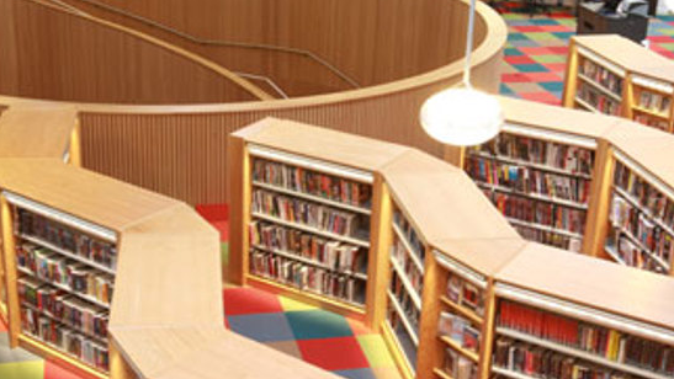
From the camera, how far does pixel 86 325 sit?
6.60 m

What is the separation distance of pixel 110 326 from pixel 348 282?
2880 millimetres

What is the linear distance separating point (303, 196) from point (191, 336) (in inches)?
105

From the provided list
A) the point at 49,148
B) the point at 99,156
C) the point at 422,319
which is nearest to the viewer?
the point at 422,319

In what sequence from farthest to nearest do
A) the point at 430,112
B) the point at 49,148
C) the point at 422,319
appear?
1. the point at 49,148
2. the point at 422,319
3. the point at 430,112

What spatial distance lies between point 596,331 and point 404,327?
1.82 metres

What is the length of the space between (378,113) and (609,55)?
9.58 ft

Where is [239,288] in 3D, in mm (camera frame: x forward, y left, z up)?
(8067, 854, -870)

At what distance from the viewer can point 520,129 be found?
820cm

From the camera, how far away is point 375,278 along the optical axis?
7322 millimetres

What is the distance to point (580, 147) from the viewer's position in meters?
8.05

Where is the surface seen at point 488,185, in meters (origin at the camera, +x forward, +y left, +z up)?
(8.48, -1.38, 0.04)

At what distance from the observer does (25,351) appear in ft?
23.0

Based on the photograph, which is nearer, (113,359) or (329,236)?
(113,359)

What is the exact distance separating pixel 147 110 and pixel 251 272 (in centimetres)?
196

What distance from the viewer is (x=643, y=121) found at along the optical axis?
397 inches

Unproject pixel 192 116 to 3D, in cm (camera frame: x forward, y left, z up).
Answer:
(877, 138, 70)

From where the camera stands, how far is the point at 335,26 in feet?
45.6

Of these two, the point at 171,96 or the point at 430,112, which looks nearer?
the point at 430,112

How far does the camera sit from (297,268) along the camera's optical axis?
25.6 feet

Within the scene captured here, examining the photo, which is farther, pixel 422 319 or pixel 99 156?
pixel 99 156

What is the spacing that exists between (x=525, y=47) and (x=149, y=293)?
1195cm

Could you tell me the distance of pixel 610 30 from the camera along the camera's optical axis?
600 inches
